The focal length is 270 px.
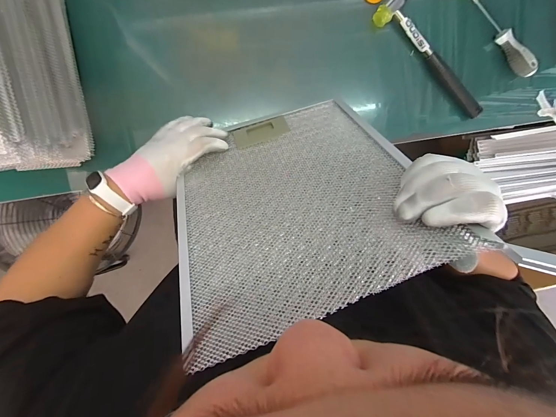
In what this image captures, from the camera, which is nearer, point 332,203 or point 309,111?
point 332,203

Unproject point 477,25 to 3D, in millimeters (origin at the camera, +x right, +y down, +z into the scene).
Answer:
(454, -417, 622)

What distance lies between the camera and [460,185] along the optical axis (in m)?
0.218

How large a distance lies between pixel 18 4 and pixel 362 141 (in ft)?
1.493

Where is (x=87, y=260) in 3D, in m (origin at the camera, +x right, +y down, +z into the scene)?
(-0.247, 0.068, 0.354)

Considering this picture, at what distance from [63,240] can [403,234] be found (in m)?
0.392

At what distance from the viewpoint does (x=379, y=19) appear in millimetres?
437

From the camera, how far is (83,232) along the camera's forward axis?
0.345 metres

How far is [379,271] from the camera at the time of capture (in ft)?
0.757

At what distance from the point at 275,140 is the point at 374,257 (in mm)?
246

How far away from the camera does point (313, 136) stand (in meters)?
0.398

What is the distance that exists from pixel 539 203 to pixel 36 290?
127.0cm

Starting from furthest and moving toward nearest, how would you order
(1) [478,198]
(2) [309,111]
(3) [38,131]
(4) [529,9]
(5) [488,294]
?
(4) [529,9]
(2) [309,111]
(3) [38,131]
(5) [488,294]
(1) [478,198]

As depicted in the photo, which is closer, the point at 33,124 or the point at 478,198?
the point at 478,198

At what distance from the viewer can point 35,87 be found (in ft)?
1.097

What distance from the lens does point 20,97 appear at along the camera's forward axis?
12.35 inches

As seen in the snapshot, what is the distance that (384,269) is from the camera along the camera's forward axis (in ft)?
0.753

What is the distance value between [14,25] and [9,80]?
0.074 meters

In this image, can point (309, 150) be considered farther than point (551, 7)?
No

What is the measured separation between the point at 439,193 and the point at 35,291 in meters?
0.441

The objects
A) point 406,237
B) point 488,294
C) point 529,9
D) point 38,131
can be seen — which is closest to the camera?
point 406,237

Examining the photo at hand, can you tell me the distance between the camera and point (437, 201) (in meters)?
0.223

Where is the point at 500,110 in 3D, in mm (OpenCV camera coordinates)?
(611, -269, 749)
